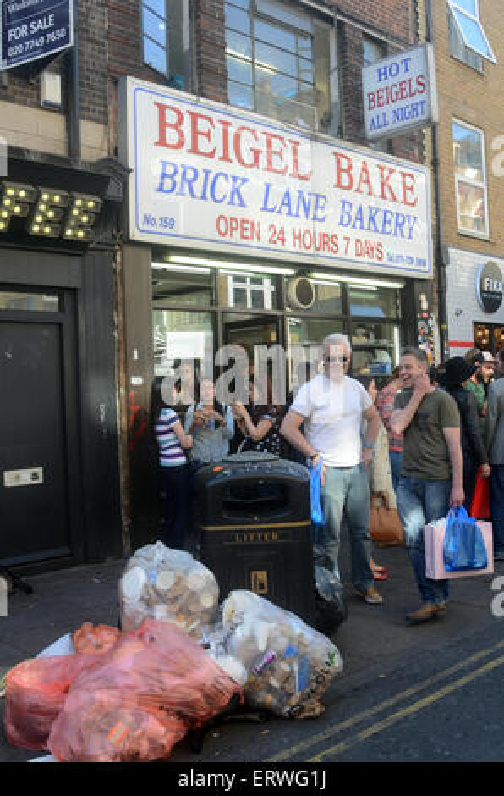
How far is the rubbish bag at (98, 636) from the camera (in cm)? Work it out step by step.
Edges: (71, 636), (119, 636)
Actual size ~ 25.1 cm
Apparent size = 119 - 71 = 48 px
Focal length ~ 760 px
Depth = focal length * actual size / apparent size = 760 * 25.1 / 48 = 397.4 cm
